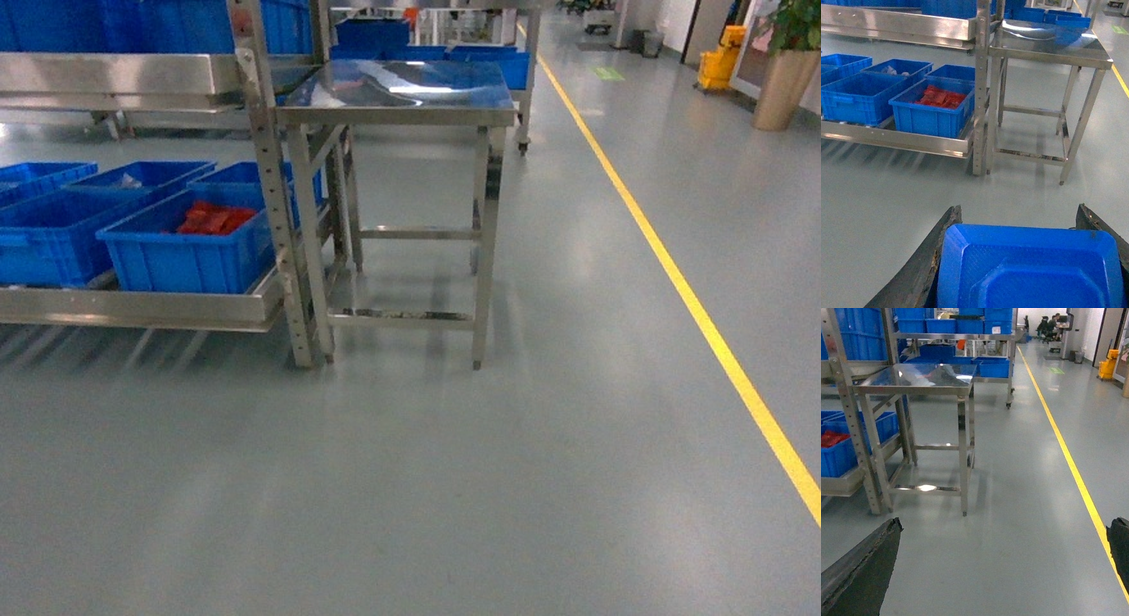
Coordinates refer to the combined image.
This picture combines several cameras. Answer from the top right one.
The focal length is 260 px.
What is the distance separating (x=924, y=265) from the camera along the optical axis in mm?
63

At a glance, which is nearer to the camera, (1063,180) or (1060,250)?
(1060,250)

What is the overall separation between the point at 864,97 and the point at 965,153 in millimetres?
572

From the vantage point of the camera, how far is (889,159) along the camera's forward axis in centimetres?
174.6

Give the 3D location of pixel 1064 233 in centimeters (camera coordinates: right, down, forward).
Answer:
(2.5, 2.2, 6.9)

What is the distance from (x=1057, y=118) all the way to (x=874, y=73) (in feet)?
4.825

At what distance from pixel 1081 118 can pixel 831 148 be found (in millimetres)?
1600

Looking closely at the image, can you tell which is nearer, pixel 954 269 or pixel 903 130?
pixel 954 269

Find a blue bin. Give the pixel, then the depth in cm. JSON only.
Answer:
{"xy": [1031, 272], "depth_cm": 6.0}

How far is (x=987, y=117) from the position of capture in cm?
165.4

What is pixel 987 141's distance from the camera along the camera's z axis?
1.478 meters

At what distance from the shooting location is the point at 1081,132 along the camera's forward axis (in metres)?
1.313

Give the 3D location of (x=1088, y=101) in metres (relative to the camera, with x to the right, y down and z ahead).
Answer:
(0.540, -0.251, 1.202)

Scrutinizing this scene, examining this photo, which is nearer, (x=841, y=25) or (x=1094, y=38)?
(x=841, y=25)

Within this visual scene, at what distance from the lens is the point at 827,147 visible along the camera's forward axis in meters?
1.833

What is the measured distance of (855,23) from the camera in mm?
1037

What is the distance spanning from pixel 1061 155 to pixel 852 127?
132.4cm

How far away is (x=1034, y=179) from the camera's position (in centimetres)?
162.0
